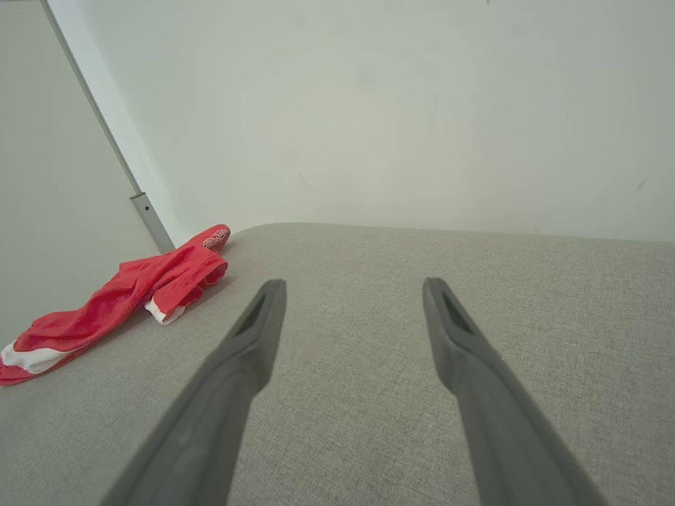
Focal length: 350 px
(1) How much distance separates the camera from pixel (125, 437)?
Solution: 25.2 centimeters
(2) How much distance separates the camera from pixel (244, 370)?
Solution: 7.7 centimeters
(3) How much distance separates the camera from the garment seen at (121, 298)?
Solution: 39.8 centimeters
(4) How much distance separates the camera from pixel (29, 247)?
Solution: 84.1 centimeters
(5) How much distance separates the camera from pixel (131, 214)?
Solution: 101.9 centimeters
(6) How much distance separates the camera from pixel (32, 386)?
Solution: 36.0 centimeters
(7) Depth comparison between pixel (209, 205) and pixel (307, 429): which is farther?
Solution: pixel (209, 205)
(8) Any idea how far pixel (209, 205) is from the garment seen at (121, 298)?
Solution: 59.5 centimeters
